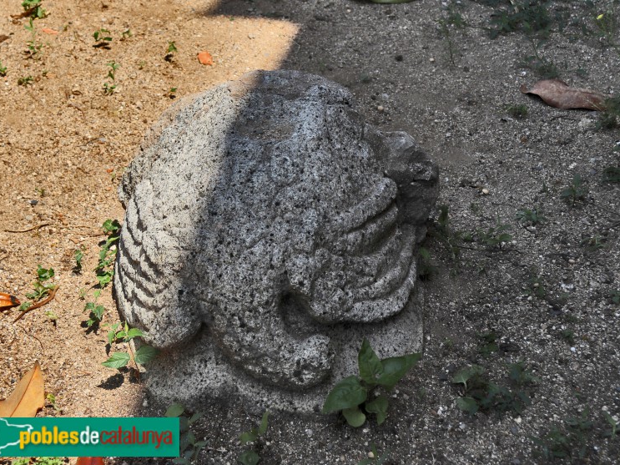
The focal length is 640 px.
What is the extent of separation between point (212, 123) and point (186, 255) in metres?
0.57

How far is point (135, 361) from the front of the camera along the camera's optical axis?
2394 millimetres

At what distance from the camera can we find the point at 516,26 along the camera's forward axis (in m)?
4.26

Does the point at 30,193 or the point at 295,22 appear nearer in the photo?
the point at 30,193

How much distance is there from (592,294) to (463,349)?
61 cm

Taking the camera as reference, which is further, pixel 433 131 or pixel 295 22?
pixel 295 22

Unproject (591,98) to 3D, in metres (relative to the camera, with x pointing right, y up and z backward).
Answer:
(1.57, 0.75, -3.58)

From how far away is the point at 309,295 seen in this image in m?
2.18

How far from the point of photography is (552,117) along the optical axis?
360cm

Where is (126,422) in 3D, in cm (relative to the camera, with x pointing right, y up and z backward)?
(-65, -67, -228)

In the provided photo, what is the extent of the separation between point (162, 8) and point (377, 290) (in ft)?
9.89

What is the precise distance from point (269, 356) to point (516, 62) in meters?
2.73

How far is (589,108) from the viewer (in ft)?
11.7

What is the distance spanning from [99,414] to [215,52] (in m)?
2.54

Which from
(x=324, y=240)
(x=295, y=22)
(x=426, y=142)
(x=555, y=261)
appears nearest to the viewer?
(x=324, y=240)

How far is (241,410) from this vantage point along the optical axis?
7.59ft

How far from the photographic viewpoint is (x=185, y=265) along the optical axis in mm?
2234

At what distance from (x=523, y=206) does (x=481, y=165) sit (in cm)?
39

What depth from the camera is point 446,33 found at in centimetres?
420

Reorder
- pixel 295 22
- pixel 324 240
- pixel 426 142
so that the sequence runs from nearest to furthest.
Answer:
pixel 324 240, pixel 426 142, pixel 295 22

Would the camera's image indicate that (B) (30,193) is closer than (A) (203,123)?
No

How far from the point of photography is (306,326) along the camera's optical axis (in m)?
2.27

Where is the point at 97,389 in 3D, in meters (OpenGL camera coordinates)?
(-0.81, -0.60, -2.46)
